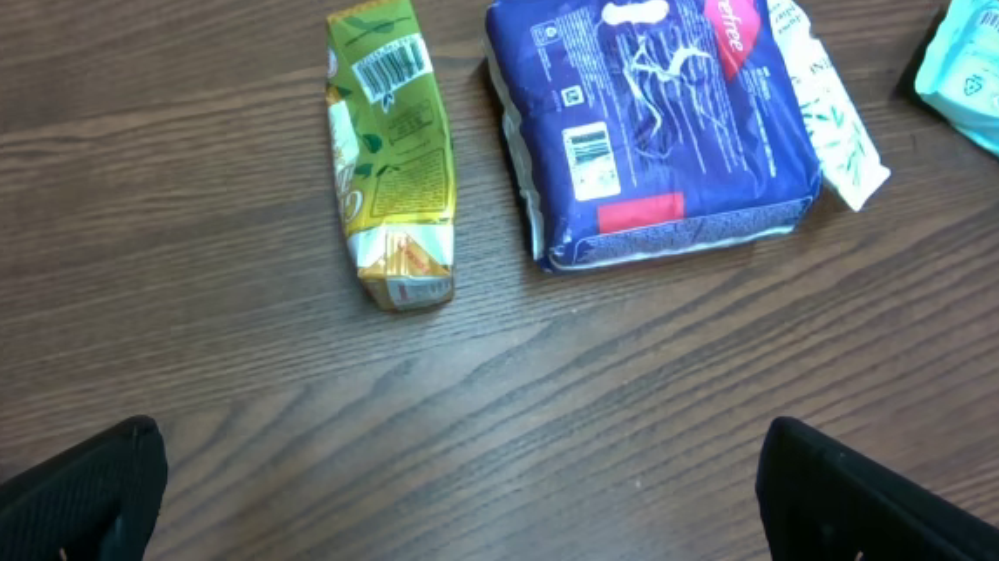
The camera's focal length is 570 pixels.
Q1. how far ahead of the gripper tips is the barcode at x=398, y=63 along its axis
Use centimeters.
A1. 18.3

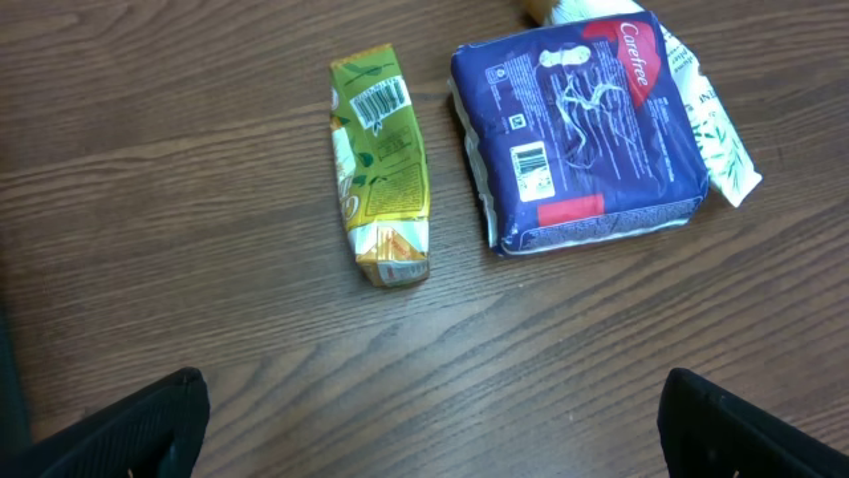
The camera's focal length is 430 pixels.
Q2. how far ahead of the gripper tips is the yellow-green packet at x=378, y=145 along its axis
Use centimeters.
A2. 17.8

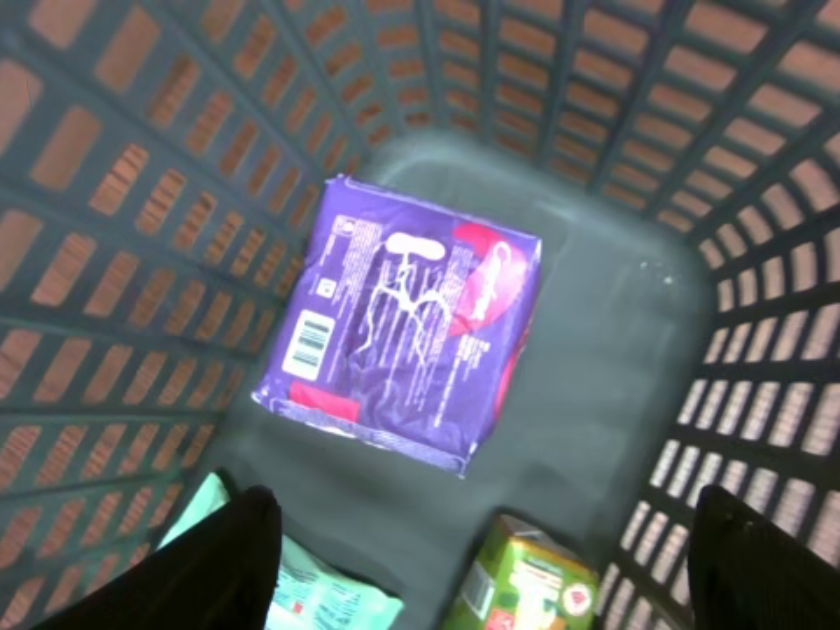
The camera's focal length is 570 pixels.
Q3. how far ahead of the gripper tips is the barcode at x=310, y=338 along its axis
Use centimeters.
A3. 18.1

